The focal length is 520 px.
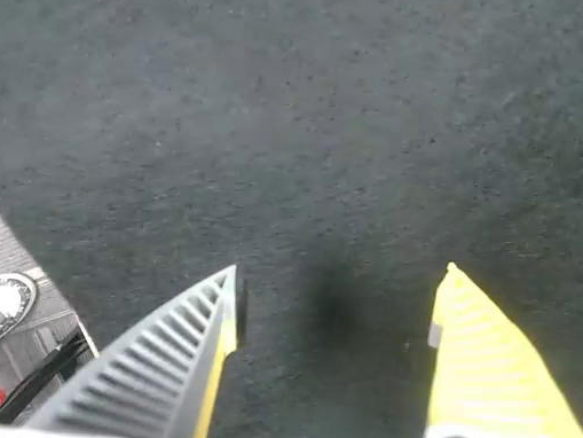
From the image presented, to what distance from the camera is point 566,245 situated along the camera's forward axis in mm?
169

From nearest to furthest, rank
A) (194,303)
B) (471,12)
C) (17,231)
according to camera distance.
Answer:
(194,303)
(471,12)
(17,231)

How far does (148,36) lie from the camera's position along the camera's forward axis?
15.4cm

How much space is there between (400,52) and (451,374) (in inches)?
3.80

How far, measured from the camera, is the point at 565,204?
0.165 metres

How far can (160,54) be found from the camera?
15.6 centimetres

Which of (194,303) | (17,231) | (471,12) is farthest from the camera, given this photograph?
(17,231)

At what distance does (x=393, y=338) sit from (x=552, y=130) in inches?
3.25

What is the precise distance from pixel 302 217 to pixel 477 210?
5.4cm

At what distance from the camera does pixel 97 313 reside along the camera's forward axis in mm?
181

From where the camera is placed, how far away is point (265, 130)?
0.161 m

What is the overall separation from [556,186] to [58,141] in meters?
0.156

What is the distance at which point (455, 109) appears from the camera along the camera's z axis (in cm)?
15.8

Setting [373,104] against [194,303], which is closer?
[194,303]

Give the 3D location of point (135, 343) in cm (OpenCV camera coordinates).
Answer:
(-2.9, 2.3, 9.8)

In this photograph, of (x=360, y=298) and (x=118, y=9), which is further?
(x=360, y=298)

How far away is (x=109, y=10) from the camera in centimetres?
15.3

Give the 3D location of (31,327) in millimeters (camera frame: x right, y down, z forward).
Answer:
(-458, 191, 910)

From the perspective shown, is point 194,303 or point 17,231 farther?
point 17,231

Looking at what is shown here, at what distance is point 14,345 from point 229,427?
879 mm

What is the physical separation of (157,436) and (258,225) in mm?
97

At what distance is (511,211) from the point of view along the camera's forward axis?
0.546ft

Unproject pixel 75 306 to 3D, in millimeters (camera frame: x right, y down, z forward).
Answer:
(-76, 31, 181)
